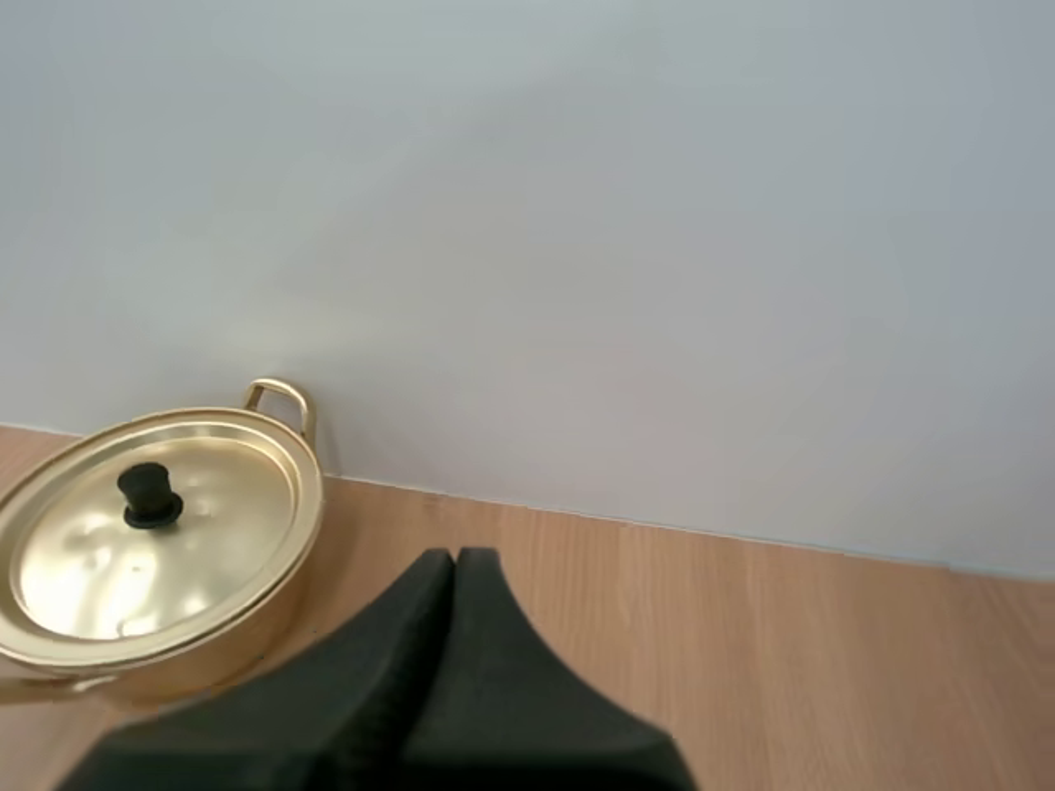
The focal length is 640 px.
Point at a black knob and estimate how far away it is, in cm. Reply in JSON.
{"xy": [155, 506], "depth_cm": 32.2}
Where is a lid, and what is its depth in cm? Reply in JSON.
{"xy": [144, 536], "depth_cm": 32.0}
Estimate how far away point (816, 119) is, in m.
0.265
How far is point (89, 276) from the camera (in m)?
0.379
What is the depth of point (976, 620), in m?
0.393
